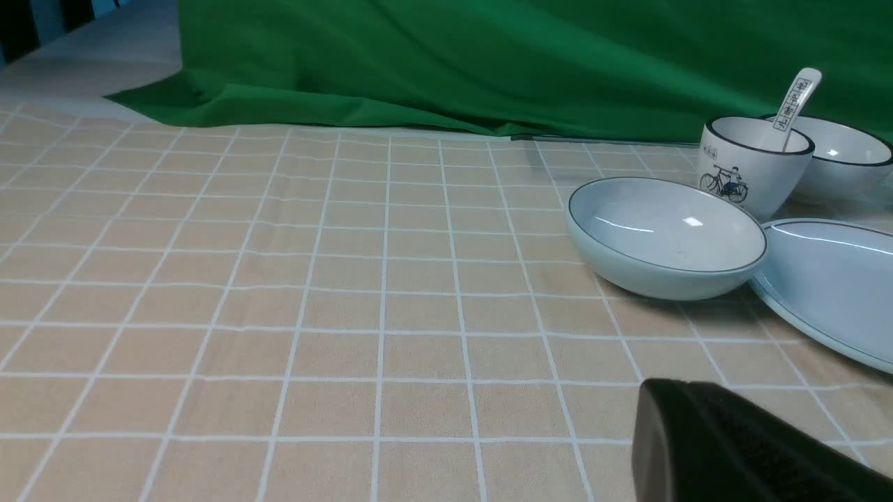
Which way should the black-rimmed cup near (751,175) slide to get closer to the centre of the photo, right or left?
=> left
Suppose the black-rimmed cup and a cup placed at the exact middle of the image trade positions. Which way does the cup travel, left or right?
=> right
